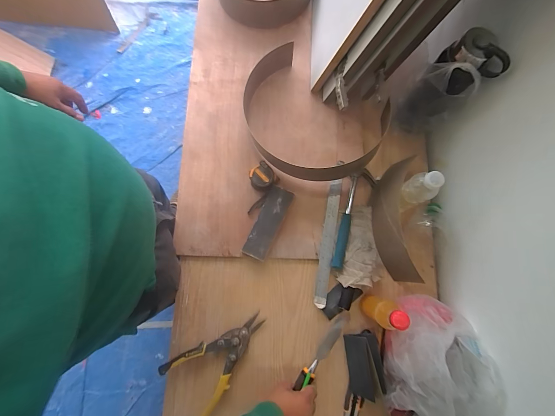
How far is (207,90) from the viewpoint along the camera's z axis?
0.747m

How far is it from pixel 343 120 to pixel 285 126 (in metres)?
0.151

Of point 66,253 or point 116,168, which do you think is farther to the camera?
point 116,168

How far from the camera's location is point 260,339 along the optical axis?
63.1 cm

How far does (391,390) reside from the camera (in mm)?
549

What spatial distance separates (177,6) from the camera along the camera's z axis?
1.528 meters

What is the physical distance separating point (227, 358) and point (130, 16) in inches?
70.97

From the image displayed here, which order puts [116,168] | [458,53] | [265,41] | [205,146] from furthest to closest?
[265,41]
[205,146]
[458,53]
[116,168]

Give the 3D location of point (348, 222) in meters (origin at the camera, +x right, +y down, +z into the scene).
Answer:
(0.167, 0.034, 0.662)

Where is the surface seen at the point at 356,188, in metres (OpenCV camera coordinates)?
(0.192, -0.048, 0.681)

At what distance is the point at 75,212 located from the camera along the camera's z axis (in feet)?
0.816

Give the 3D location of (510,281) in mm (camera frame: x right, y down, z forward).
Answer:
(441, 139, 532)

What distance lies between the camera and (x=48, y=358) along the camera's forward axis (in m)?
0.182

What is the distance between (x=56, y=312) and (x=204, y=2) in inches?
35.60

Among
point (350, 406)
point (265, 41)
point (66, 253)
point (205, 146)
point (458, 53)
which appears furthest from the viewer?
point (265, 41)

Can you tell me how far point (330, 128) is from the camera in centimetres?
72.4

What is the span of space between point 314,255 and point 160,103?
3.965ft

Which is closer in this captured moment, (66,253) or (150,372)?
(66,253)

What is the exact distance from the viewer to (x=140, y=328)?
1.174m

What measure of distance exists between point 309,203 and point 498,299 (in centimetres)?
41.8

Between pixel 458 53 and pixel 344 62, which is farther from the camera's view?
pixel 344 62

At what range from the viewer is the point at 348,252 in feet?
2.084

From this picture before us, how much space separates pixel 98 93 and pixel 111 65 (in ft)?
0.576
